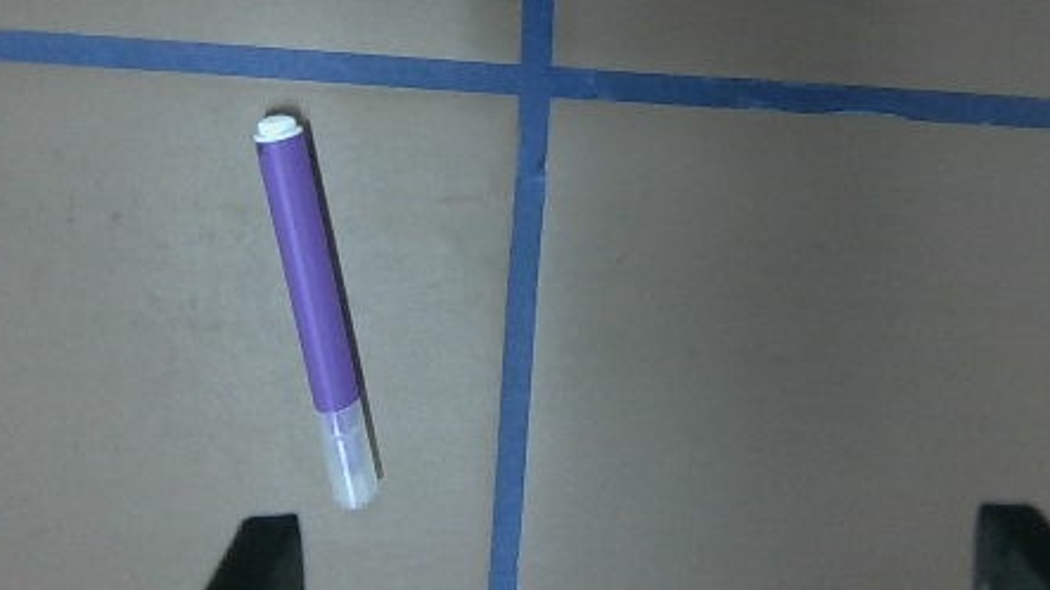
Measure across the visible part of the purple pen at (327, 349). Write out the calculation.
True size ≈ 13.6 cm
Endpoints: (275, 114), (362, 505)
Size in the image = √((362 − 275)² + (505 − 114)²) = 401 px
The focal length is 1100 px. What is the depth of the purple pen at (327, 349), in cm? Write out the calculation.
Depth = focal length × true size / size in the image = 1100 × 13.6 / 401 = 37.3 cm
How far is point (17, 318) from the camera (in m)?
0.364
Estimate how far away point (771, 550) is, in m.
0.388
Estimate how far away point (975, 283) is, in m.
0.367
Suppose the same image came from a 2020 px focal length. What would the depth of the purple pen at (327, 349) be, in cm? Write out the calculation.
Depth = focal length × true size / size in the image = 2020 × 13.6 / 401 = 68.5 cm
